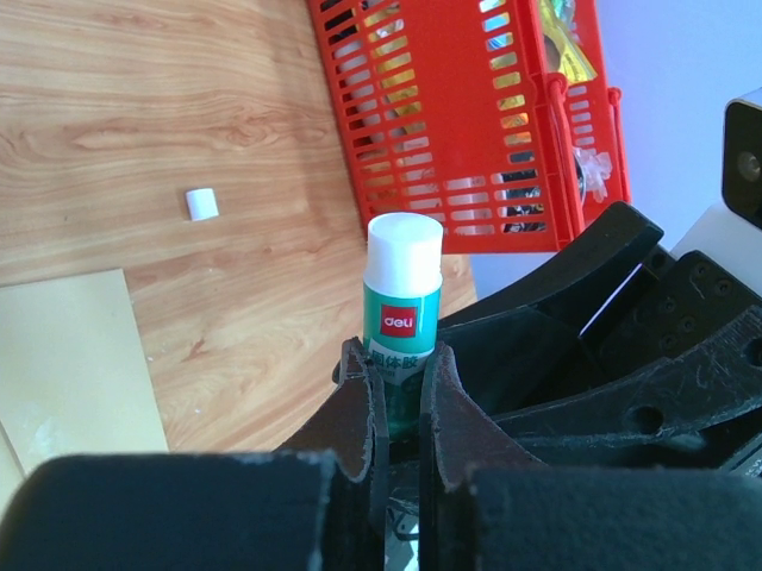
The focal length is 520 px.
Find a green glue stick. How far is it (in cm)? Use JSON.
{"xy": [403, 278], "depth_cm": 11.8}
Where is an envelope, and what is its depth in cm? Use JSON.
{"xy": [24, 387], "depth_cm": 28.4}
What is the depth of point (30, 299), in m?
0.291
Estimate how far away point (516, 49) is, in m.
0.414
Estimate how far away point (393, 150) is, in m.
0.518
